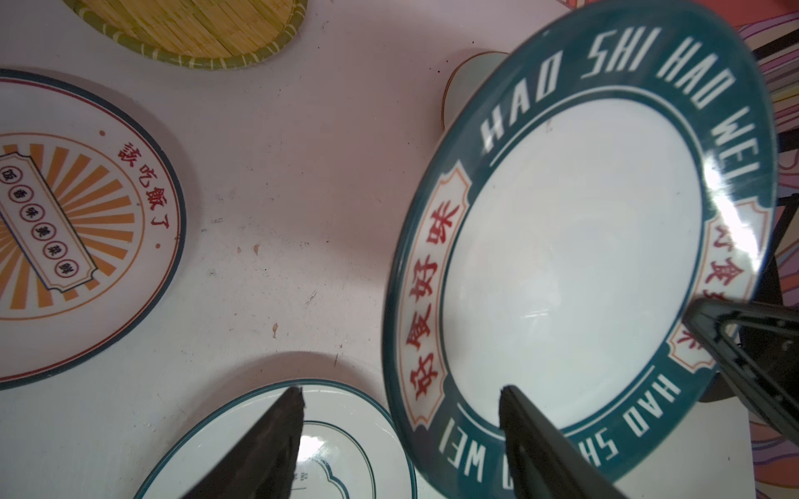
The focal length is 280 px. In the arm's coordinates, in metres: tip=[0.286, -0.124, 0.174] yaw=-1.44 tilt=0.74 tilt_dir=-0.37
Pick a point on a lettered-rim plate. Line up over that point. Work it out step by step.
Lettered-rim plate: at (464, 465)
Spot straight below the gripper: (401, 403)
Error right in the picture ≈ 0.031 m
Error up in the picture ≈ -0.028 m
Picture right, in the arm's axes = (cos(yaw), sin(yaw)) = (cos(-1.44), sin(-1.44)) = (0.130, -0.991)
Picture up, in the arm's axes = (-sin(yaw), cos(yaw)) = (0.991, 0.130)
Move = error right × picture right + error up × picture up = 0.031 × (0.130, -0.991) + (-0.028) × (0.991, 0.130) = (-0.024, -0.034) m
Goal = tip + move = (0.286, -0.124) + (-0.024, -0.034) = (0.262, -0.158) m
Length of the move = √((-0.024)² + (-0.034)²) = 0.042 m
Lined up already (within 0.02 m)? 0.042 ≥ 0.02, so no
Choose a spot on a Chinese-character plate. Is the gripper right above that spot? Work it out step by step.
Chinese-character plate: at (93, 227)
Spot straight below the gripper: (401, 403)
Error right in the picture ≈ -0.158 m
Error up in the picture ≈ 0.078 m
Picture right, in the arm's axes = (cos(yaw), sin(yaw)) = (cos(-1.44), sin(-1.44)) = (0.130, -0.991)
Picture up, in the arm's axes = (-sin(yaw), cos(yaw)) = (0.991, 0.130)
Move = error right × picture right + error up × picture up = -0.158 × (0.130, -0.991) + 0.078 × (0.991, 0.130) = (0.057, 0.167) m
Goal = tip + move = (0.286, -0.124) + (0.057, 0.167) = (0.343, 0.043) m
Length of the move = √(0.057² + 0.167²) = 0.176 m
Lined up (within 0.02 m)? 0.176 ≥ 0.02, so no
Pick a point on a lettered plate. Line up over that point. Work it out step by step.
Lettered plate: at (353, 461)
Spot straight below the gripper: (401, 403)
Error right in the picture ≈ 0.025 m (measured parallel to the ground, though from here the point appears left of the landing spot)
Error up in the picture ≈ -0.093 m
Picture right, in the arm's axes = (cos(yaw), sin(yaw)) = (cos(-1.44), sin(-1.44)) = (0.130, -0.991)
Picture up, in the arm's axes = (-sin(yaw), cos(yaw)) = (0.991, 0.130)
Move = error right × picture right + error up × picture up = 0.025 × (0.130, -0.991) + (-0.093) × (0.991, 0.130) = (-0.089, -0.037) m
Goal = tip + move = (0.286, -0.124) + (-0.089, -0.037) = (0.197, -0.161) m
Length of the move = √((-0.089)² + (-0.037)²) = 0.096 m
Lined up already (within 0.02 m)? 0.096 ≥ 0.02, so no
